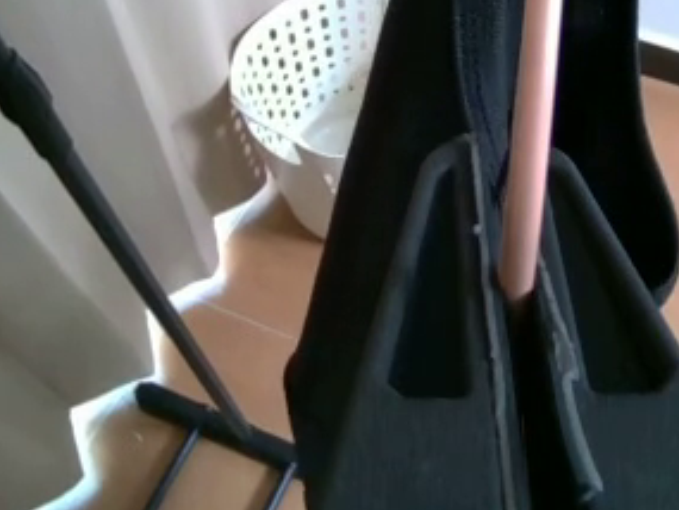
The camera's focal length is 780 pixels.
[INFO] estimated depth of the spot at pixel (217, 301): 55.5 inches.
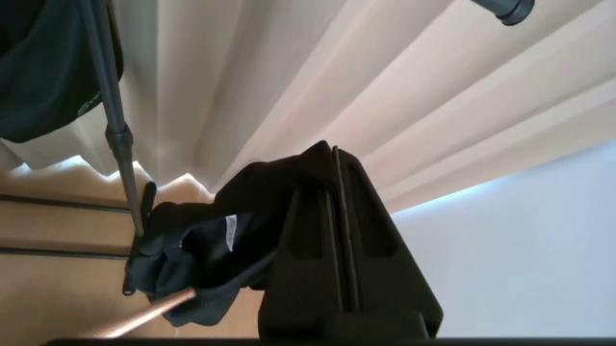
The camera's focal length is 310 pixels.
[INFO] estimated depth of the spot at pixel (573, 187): 30.7 inches.
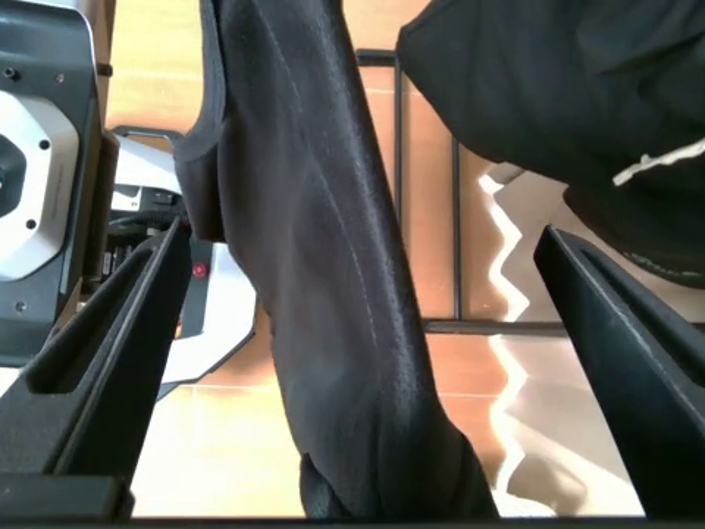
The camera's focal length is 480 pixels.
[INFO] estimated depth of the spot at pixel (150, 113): 46.3 inches.
